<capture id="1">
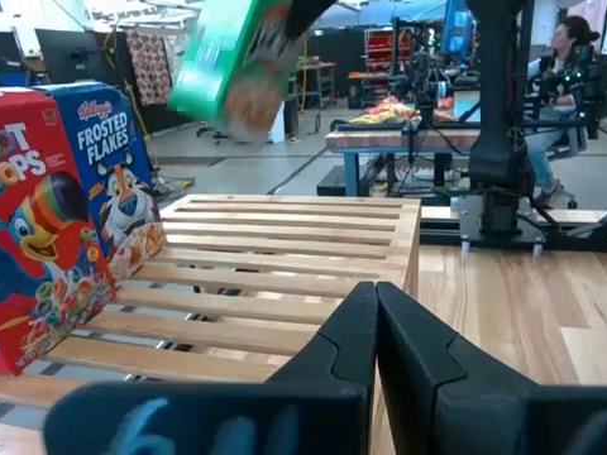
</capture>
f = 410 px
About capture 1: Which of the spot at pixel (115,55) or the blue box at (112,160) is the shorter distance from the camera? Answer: the blue box at (112,160)
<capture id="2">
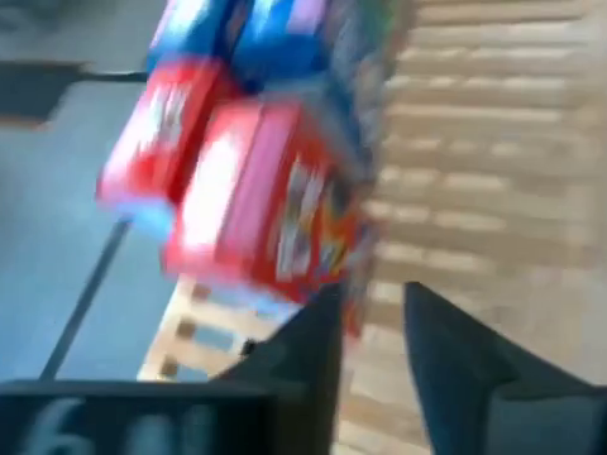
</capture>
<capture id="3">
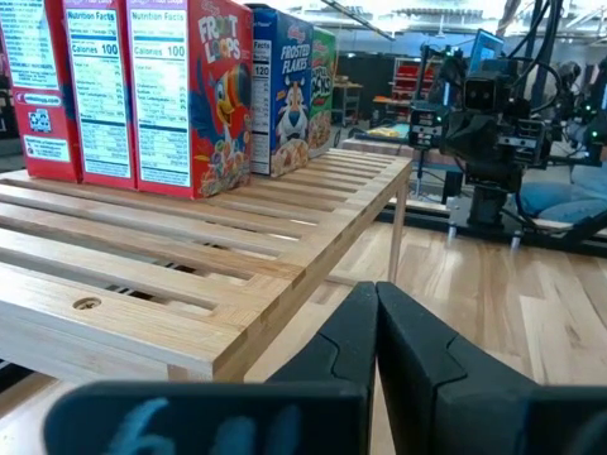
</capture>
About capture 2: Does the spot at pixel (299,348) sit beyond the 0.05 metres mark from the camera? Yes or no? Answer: yes
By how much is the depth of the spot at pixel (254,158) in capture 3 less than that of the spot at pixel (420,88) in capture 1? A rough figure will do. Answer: 1.2 metres
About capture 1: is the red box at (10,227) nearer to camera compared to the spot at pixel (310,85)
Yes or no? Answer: yes
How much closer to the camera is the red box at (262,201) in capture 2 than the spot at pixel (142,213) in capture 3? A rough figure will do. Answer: 0.1 metres
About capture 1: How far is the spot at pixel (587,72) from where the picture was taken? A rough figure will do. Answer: approximately 1.4 metres
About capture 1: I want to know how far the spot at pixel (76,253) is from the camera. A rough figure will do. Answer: approximately 0.2 metres
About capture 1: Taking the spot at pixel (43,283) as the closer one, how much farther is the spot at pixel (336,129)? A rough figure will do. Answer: approximately 1.6 metres
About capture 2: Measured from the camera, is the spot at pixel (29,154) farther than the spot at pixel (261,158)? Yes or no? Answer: yes
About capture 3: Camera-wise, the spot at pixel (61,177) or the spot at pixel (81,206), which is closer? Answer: the spot at pixel (81,206)
